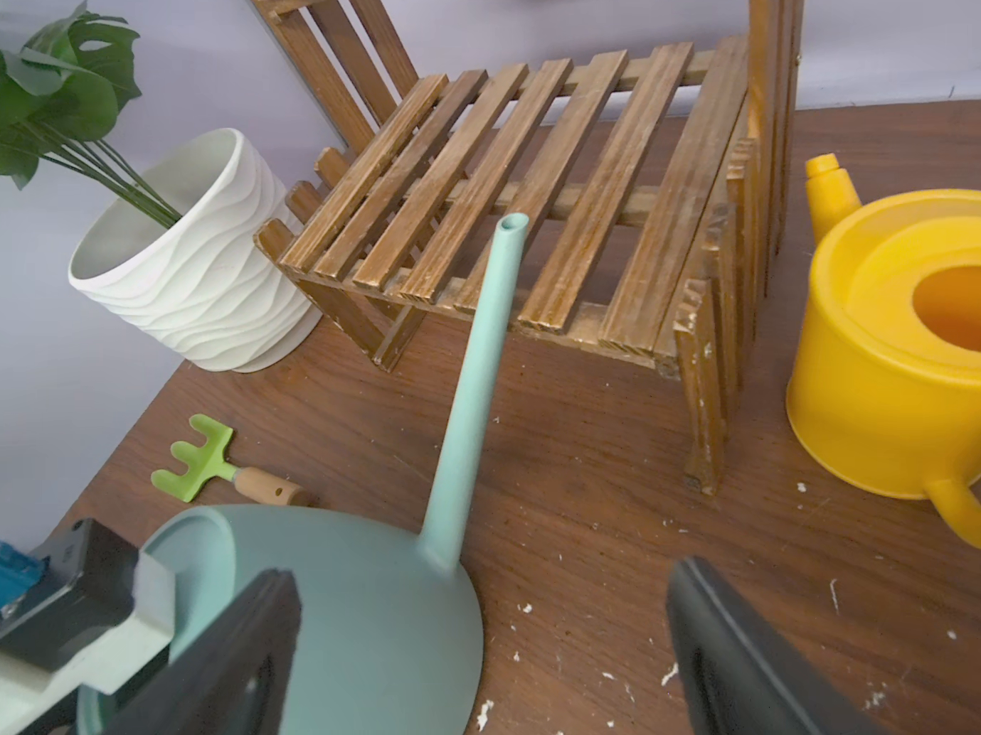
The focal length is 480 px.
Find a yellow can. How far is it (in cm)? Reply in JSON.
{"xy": [968, 295], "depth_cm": 19.7}
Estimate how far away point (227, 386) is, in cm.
55.3
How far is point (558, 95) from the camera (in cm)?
32.1
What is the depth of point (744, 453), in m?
0.29
